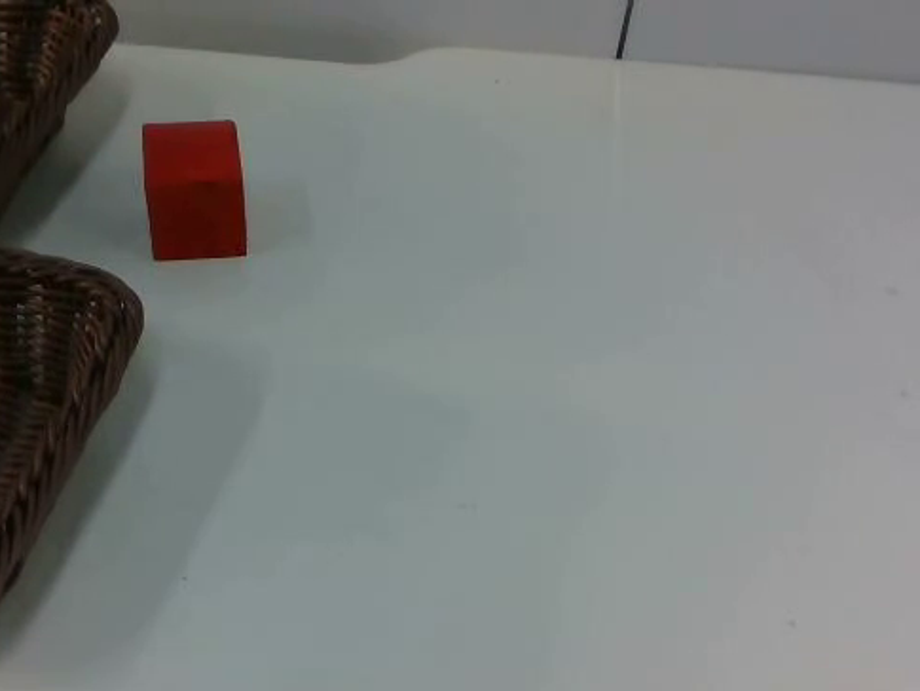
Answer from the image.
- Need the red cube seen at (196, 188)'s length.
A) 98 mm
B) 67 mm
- B
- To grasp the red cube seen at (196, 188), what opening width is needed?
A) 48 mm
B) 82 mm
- A
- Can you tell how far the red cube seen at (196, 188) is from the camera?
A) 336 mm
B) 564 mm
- B
